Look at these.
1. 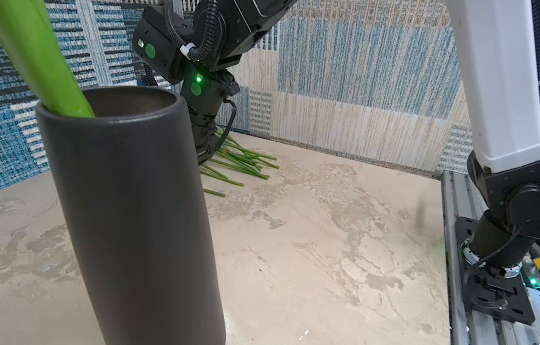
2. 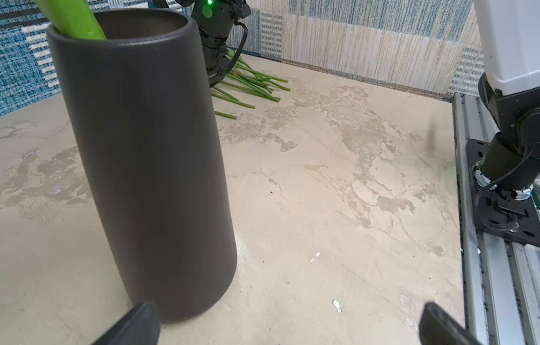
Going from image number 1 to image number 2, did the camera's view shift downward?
yes
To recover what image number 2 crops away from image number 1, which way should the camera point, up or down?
up
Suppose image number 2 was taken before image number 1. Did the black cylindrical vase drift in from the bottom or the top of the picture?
the top
